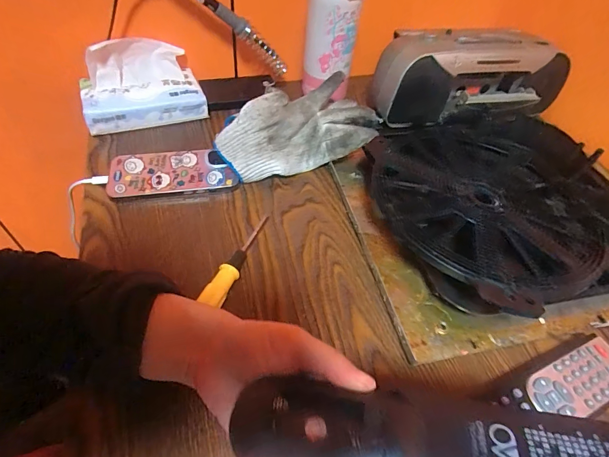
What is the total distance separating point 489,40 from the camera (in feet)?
1.482

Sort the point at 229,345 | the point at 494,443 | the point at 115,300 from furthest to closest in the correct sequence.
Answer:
the point at 115,300 > the point at 229,345 > the point at 494,443

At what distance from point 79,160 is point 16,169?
110 mm

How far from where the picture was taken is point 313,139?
43.9 centimetres

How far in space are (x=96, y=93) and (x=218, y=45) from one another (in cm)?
22.7

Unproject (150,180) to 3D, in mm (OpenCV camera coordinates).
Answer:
(-176, -54, 406)

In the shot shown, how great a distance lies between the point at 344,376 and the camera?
18.5cm

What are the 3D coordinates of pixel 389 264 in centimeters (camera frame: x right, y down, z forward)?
(8.7, 3.7, 36.2)

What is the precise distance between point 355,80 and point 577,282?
0.432 m

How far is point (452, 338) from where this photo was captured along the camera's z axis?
1.041 feet

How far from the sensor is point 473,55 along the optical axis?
1.422 ft

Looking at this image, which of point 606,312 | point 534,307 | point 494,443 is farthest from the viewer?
point 606,312

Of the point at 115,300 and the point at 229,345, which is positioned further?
the point at 115,300

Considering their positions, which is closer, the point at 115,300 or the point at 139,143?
the point at 115,300

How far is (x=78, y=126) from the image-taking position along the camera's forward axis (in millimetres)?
601

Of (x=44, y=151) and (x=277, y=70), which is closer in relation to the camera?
(x=277, y=70)

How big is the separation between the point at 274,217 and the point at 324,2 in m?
0.268

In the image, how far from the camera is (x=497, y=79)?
1.599ft

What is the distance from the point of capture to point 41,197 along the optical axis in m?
0.680

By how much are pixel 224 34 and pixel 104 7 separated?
0.173 meters

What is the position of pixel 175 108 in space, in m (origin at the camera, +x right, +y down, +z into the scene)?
(-0.172, -0.160, 0.473)

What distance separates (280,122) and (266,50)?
0.475 feet

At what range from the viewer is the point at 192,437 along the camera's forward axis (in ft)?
0.851
